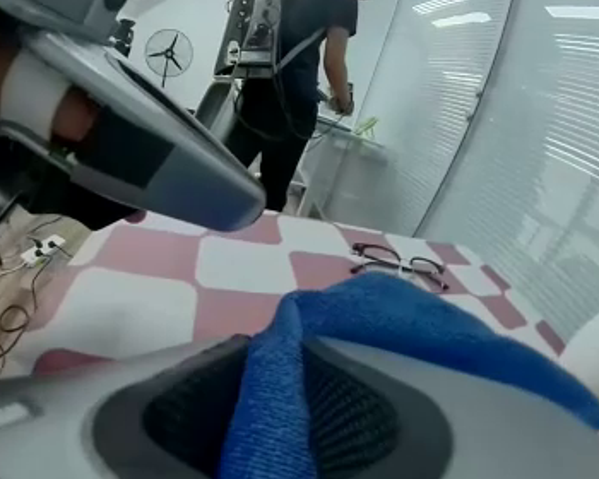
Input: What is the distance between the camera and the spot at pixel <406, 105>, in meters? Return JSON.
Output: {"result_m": 1.310}
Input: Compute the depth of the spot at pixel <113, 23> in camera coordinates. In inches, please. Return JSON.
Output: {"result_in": 3.0}
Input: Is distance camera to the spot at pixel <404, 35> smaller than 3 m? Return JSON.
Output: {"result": true}
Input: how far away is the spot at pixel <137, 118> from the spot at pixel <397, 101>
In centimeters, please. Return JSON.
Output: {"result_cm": 168.3}
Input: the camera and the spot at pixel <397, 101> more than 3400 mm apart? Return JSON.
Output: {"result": false}
